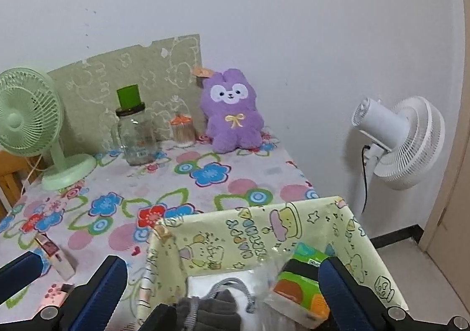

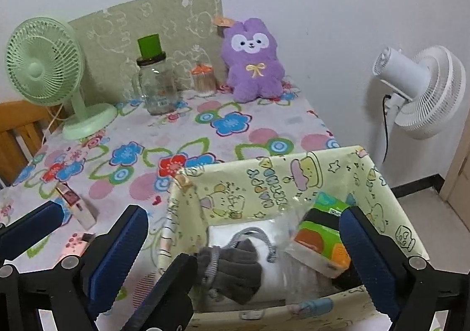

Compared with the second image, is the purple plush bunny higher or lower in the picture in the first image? lower
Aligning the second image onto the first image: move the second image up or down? down
